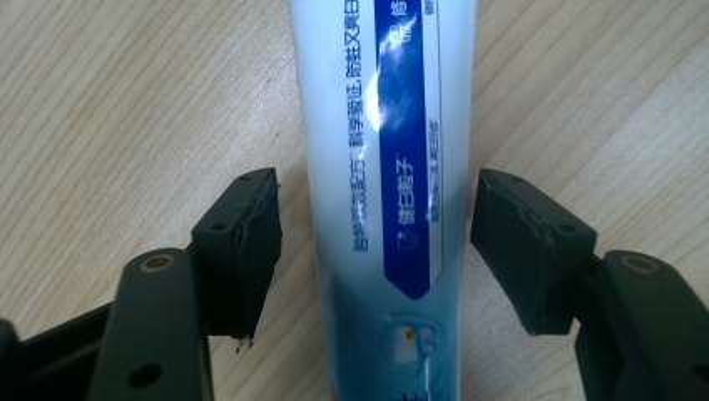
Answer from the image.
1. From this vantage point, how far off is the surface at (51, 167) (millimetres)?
115 mm, roughly.
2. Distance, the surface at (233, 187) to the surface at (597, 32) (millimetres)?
That's roughly 112 mm.
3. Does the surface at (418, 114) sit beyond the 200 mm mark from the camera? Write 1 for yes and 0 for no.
0
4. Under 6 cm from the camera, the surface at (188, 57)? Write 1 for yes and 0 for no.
0
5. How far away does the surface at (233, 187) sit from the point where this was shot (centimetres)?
I'd estimate 8.7 cm.
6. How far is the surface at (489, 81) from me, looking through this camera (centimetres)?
Estimated at 10.8 cm.
